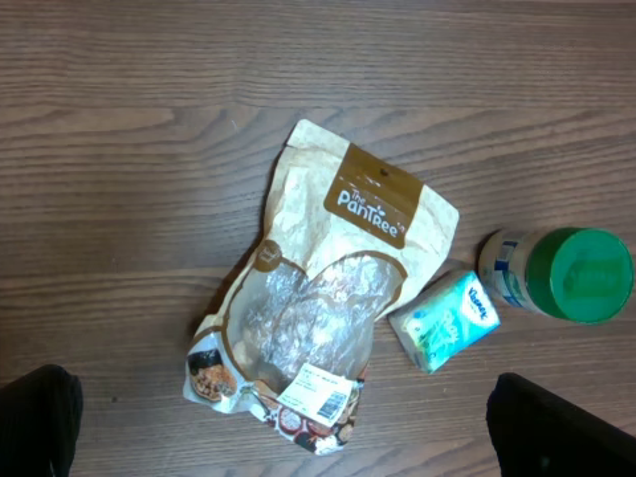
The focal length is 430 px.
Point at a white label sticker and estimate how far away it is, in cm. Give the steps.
Position in the image: (316, 395)
Opposite edges: (293, 380), (344, 407)
Apparent span = √((344 − 293)² + (407 − 380)²) = 58 px
True span ≈ 4.2 cm
Depth = focal length × true span ÷ apparent span = 430 × 4.2 ÷ 58 = 31.1 cm
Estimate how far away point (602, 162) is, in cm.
38.4
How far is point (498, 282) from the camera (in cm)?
34.0
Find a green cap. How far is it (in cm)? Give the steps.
Position in the image: (578, 277)
Opposite edges: (574, 320), (585, 228)
Apparent span = √((585 − 574)² + (320 − 228)²) = 93 px
True span ≈ 6.3 cm
Depth = focal length × true span ÷ apparent span = 430 × 6.3 ÷ 93 = 29.1 cm
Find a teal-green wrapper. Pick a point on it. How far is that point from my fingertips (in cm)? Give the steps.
Where the fingertips would meet: pixel (277, 392), depth ≈ 9.5 cm
Teal-green wrapper: pixel (448, 317), depth ≈ 33.2 cm
Ahead = object depth − fingertip depth = 33.2 − 9.5 = 23.7 cm
Right of the fingertips ≈ 13.0 cm
Down from the fingertips ≈ 2.6 cm
Straight-line distance = √(ahead² + right² + down²) = √(23.7² + 13.0² + 2.6²) = 27.2 cm
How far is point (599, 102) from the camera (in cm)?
38.2
